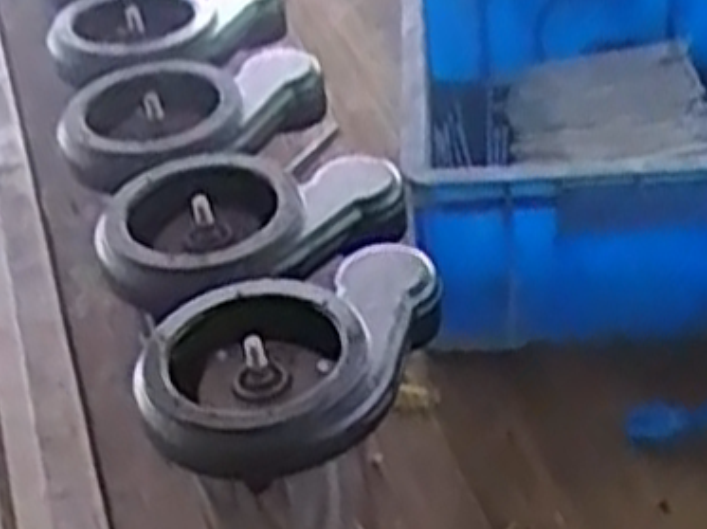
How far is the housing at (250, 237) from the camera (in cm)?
75.7
